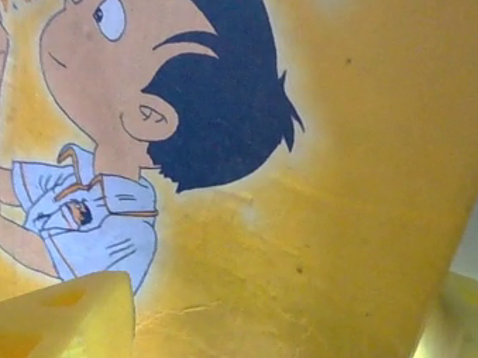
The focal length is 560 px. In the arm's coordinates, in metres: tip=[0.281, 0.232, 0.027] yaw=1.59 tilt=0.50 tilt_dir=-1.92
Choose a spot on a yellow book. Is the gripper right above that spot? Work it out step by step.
Yellow book: pixel (198, 24)
Going straight down, the gripper lands at: (274, 294)
Offset right in the picture ≈ -0.014 m
Offset up in the picture ≈ 0.045 m
Picture right, in the arm's axes = (cos(yaw), sin(yaw)) = (cos(1.59), sin(1.59)) = (-0.019, 1.000)
Picture up, in the arm's axes = (-sin(yaw), cos(yaw)) = (-1.000, -0.019)
Move = offset right × picture right + offset up × picture up = -0.014 × (-0.019, 1.000) + 0.045 × (-1.000, -0.019) = (-0.045, -0.015) m
Goal = tip + move = (0.281, 0.232) + (-0.045, -0.015) = (0.236, 0.217) m
Length of the move = √((-0.045)² + (-0.015)²) = 0.047 m
Lined up (within 0.02 m)? 0.047 ≥ 0.02, so no
